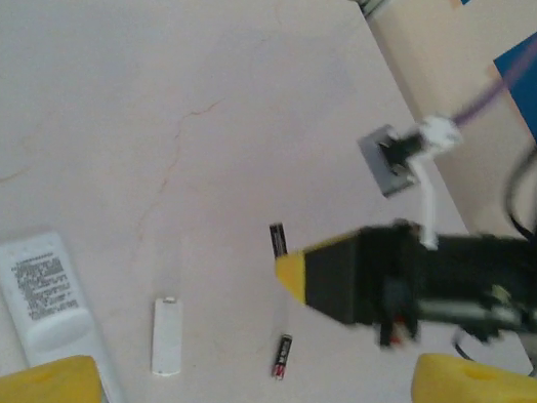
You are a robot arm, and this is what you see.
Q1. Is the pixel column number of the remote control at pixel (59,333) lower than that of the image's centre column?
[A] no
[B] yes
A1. B

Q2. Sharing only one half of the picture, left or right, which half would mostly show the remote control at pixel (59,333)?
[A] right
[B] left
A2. B

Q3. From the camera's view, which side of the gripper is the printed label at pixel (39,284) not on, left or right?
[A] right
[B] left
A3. A

